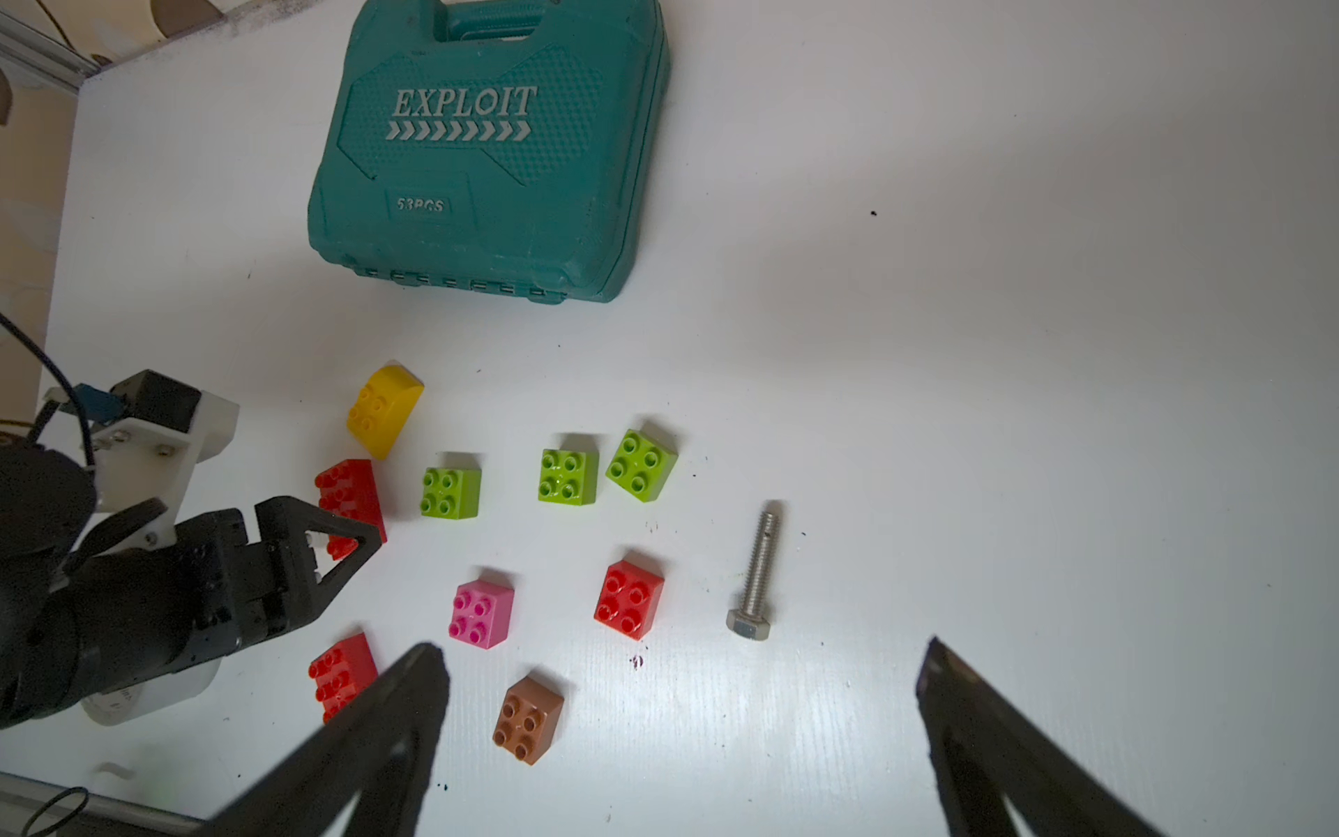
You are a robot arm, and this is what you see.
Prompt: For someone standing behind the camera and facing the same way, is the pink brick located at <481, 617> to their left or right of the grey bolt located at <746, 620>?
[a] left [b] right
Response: a

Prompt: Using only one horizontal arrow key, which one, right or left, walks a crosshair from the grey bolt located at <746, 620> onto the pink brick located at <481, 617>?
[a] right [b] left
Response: b

